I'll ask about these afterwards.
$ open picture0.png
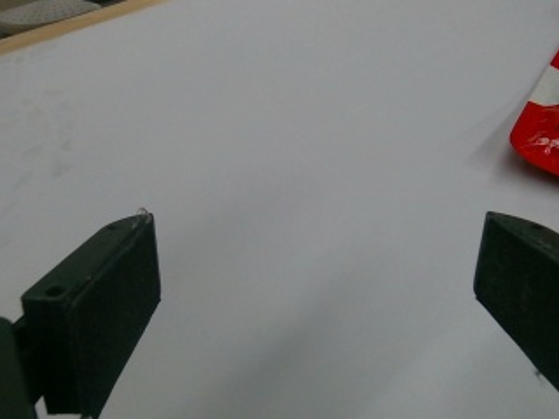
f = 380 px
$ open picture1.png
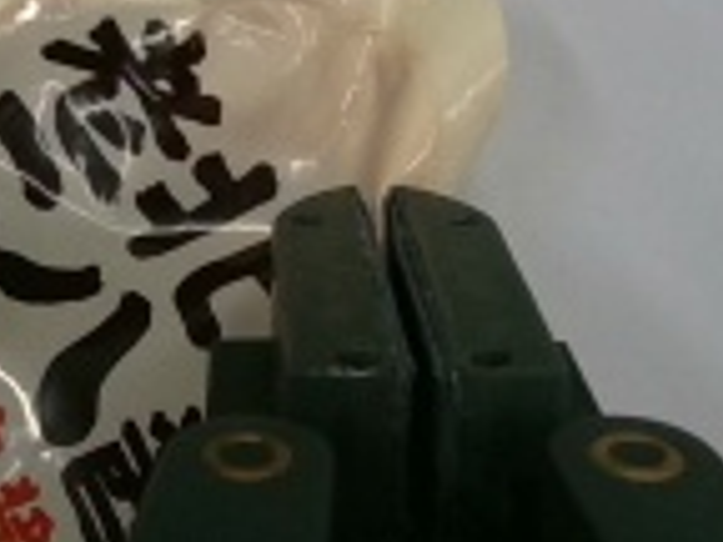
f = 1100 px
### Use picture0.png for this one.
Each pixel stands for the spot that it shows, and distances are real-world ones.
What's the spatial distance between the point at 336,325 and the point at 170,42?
27.9 cm

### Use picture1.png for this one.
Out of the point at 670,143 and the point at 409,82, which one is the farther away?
the point at 670,143

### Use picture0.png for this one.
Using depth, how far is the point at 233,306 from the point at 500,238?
11.3 cm

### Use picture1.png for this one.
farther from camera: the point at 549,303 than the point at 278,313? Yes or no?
yes

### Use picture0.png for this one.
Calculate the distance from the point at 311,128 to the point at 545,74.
17.1 cm

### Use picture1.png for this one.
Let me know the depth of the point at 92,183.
11.8 cm

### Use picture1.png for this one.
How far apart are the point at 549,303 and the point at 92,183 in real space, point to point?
5.3 cm

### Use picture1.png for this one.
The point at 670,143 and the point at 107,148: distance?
6.7 cm

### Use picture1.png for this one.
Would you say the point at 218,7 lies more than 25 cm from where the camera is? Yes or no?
no

